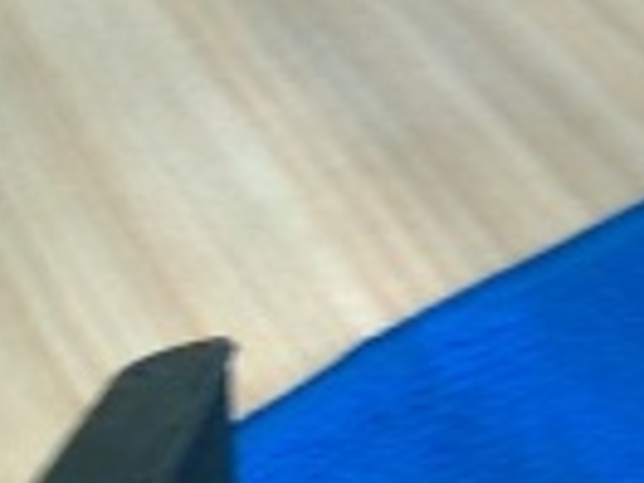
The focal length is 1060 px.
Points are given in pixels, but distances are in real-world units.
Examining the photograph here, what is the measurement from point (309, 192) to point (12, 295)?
0.168ft

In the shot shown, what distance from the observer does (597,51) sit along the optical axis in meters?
0.19

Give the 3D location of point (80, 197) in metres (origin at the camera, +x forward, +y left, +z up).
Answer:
(0.187, 0.041, 0.007)

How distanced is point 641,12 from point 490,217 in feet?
0.18

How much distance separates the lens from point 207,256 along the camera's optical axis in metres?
0.17

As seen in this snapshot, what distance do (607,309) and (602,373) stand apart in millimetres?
11

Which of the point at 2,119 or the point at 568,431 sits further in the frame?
the point at 2,119

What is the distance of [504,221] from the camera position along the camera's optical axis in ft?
0.56

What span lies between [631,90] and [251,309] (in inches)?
2.99

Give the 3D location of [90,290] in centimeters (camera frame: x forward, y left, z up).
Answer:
(17.5, 3.7, -0.8)

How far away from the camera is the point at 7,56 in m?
0.21

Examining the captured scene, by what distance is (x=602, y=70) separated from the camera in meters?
0.19

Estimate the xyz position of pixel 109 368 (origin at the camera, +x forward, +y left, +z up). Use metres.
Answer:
(0.165, 0.032, -0.020)

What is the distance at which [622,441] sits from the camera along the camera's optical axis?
0.466ft

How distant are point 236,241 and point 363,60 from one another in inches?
1.73

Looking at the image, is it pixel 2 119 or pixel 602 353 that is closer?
pixel 602 353

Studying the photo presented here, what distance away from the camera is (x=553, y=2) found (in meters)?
0.20

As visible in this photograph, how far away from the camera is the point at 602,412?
145 millimetres

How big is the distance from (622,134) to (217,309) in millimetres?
73

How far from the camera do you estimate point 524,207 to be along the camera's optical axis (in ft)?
0.56
